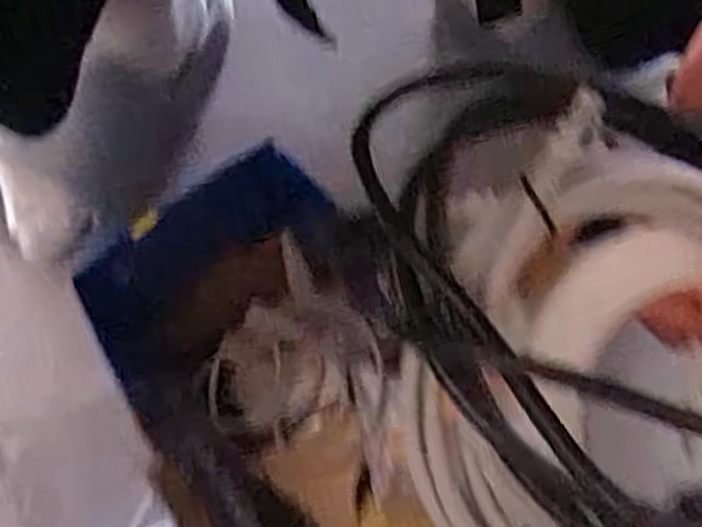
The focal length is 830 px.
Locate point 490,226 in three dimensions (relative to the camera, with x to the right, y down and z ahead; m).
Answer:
(0.044, -0.011, 0.253)

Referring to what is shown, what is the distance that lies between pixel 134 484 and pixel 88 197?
21.5 cm

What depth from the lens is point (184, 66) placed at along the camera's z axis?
27.46 inches

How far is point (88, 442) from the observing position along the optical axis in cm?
62.7

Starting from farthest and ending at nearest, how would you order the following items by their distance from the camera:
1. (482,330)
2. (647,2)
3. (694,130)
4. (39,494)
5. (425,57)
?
(425,57)
(39,494)
(647,2)
(694,130)
(482,330)

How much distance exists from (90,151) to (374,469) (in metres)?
0.335

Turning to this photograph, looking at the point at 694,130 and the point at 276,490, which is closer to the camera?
the point at 694,130

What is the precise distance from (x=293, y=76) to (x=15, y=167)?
8.82 inches

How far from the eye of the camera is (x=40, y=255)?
0.661 m

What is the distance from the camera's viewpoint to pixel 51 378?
64.6 cm

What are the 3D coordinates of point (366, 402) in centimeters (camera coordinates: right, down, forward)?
(1.2, 8.6, 51.8)

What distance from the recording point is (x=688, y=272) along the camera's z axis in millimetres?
261

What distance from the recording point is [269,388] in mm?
548

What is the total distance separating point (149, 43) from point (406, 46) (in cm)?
20.9

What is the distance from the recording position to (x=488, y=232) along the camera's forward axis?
252 millimetres

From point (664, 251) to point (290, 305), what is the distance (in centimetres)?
32.9

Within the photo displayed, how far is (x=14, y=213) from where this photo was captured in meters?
0.671

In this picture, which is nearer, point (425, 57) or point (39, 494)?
point (39, 494)

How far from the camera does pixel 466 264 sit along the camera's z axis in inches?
9.91

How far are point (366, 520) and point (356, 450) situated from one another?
0.042 meters

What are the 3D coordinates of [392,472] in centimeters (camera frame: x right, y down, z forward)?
(2.7, 12.5, 50.0)

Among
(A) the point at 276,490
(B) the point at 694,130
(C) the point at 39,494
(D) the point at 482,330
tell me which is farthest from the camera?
(C) the point at 39,494
